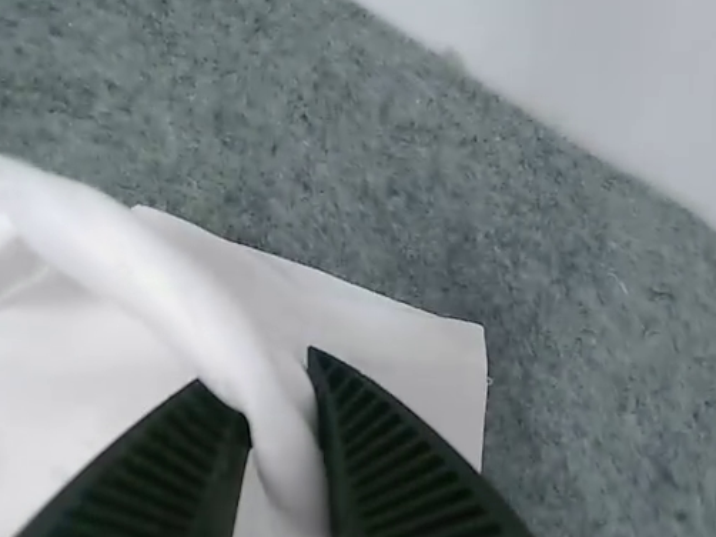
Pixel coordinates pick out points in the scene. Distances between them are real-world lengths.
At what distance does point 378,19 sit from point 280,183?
7.8cm

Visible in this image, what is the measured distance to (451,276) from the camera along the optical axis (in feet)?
0.642

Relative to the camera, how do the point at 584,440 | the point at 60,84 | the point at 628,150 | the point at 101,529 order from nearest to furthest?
the point at 101,529, the point at 60,84, the point at 584,440, the point at 628,150

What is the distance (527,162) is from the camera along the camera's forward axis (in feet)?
0.733

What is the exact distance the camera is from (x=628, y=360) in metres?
0.210

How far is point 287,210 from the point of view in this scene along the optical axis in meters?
0.182

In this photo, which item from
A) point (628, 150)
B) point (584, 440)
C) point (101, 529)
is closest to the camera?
point (101, 529)

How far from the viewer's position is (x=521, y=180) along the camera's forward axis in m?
0.220

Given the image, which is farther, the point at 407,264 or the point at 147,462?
the point at 407,264

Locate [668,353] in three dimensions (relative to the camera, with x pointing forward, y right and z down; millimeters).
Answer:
(218, 103, 28)

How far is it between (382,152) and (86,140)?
0.285 ft

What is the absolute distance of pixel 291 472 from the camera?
0.374ft

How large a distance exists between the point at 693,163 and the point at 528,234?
75 millimetres

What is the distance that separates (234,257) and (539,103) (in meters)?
0.133

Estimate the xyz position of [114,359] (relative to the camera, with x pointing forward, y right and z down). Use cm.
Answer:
(13.1, -5.0, 1.9)

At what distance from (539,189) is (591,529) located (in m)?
0.107

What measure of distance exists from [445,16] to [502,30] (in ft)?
0.065

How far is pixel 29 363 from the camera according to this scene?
0.129 m

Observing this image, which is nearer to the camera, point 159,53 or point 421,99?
point 159,53

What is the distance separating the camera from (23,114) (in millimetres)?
162

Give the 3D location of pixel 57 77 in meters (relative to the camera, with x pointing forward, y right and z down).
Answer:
(0.169, -0.080, -0.051)

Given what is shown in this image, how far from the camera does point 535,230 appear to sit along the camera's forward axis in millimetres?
214

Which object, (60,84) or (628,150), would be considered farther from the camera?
(628,150)
